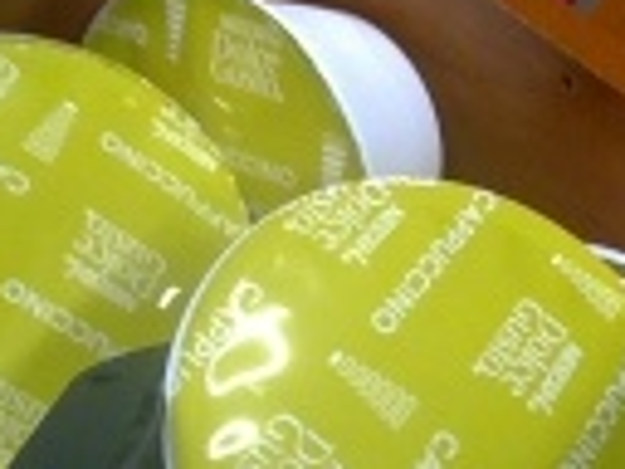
Taking depth into account, the spot at 485,61 and the spot at 46,222 are 6.2 cm apart.
Behind the spot at 46,222, at a greater camera distance, sits the spot at 485,61, by 2.4 cm.
The distance from the camera to the spot at 324,168 comes out to 12.8 cm.
The range from the camera to the spot at 593,207 is 14.7 cm.
Between the spot at 461,178 and the spot at 593,56, the one that lies farther from the camera is the spot at 461,178.
From the viewpoint of this photo, the spot at 192,70 is 13.3 cm away.
Taking depth into account, the spot at 192,70 and the spot at 593,207 are 5.7 cm apart.
